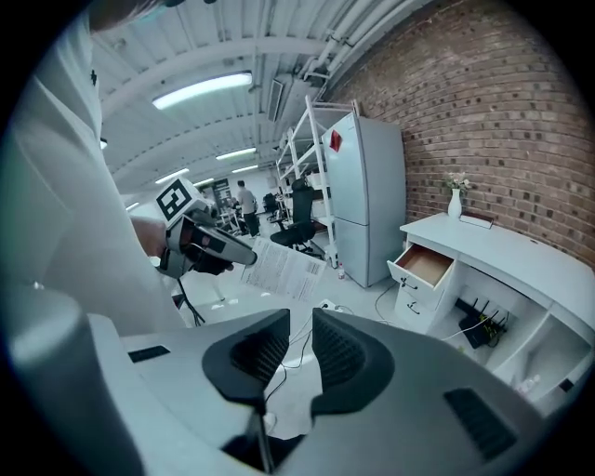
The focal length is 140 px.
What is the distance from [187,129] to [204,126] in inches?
14.95

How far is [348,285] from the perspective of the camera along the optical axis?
59.10 inches

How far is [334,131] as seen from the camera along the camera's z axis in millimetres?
1063

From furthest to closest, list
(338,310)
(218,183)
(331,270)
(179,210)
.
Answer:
(218,183), (331,270), (338,310), (179,210)

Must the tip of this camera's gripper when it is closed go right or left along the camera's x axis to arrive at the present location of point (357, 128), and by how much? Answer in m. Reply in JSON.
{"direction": "right", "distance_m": 0.450}

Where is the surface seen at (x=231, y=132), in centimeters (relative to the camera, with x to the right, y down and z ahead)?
(-175.9, -279.3, 300.1)

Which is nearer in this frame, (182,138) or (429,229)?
(429,229)

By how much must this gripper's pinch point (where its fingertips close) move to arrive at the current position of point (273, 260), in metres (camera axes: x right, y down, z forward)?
(-0.033, -0.016, 0.118)

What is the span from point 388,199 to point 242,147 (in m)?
4.85

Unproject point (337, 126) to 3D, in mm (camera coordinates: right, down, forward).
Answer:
(338, -958, 1004)

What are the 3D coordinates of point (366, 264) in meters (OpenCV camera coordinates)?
(0.656, 0.254, 1.267)

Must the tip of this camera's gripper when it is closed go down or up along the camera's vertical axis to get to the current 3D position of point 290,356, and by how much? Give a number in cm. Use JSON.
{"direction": "down", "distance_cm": 85.9}

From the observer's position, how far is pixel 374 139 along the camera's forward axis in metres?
0.92

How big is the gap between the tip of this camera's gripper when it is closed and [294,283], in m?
0.12

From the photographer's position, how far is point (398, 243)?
1336 millimetres

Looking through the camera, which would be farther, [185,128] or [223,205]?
[223,205]

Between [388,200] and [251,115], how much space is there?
3.41m

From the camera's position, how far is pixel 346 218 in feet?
4.47

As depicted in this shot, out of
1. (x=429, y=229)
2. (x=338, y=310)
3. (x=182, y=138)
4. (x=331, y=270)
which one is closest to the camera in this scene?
(x=429, y=229)

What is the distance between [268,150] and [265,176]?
0.96 metres

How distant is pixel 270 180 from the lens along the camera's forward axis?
16.201ft

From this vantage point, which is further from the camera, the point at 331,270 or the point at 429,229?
the point at 331,270

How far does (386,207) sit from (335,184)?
55.1cm

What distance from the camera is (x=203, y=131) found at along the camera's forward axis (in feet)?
8.05

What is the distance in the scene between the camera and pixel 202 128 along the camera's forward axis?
2339 millimetres

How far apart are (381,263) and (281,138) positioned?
4.92 metres

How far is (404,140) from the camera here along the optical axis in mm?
1025
